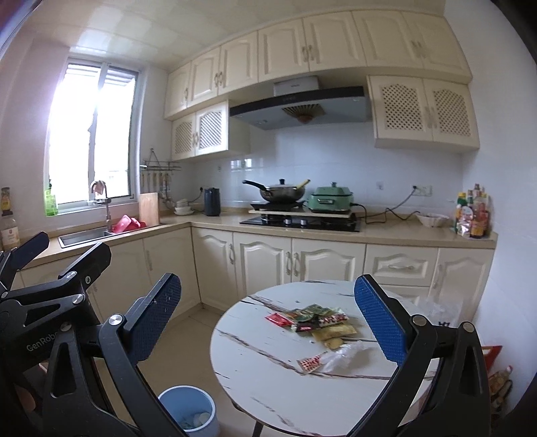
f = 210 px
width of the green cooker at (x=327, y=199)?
Maybe 14.2 cm.

